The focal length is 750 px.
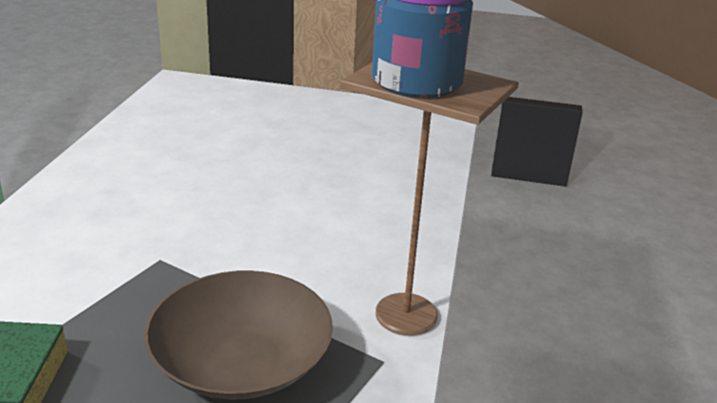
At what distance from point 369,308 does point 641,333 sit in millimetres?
1578

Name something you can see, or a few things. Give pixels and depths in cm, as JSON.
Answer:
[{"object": "jar", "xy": [421, 30], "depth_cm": 62.9}, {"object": "sponge", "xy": [8, 375], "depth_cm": 68.8}, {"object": "bowl", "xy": [238, 334], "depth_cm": 79.8}]

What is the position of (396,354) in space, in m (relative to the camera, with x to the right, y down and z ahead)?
(0.040, 0.160, 0.794)

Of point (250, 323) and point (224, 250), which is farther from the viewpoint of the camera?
point (224, 250)

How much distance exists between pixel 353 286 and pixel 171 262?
0.732 feet

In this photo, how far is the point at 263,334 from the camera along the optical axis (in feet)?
2.625

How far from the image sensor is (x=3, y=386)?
0.676 meters

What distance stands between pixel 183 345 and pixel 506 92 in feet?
1.334

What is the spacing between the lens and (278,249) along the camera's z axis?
0.946m

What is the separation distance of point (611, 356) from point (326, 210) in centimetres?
136.4

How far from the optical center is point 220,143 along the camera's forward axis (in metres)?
1.188

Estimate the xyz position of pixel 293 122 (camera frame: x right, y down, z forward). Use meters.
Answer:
(-0.109, -0.132, 1.267)

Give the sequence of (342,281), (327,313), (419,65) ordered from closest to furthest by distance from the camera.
(419,65)
(327,313)
(342,281)

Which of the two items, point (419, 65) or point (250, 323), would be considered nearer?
point (419, 65)

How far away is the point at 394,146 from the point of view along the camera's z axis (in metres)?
1.209

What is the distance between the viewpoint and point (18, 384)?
679mm

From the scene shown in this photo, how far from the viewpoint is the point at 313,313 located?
790mm

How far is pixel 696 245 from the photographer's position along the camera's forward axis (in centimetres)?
260.7
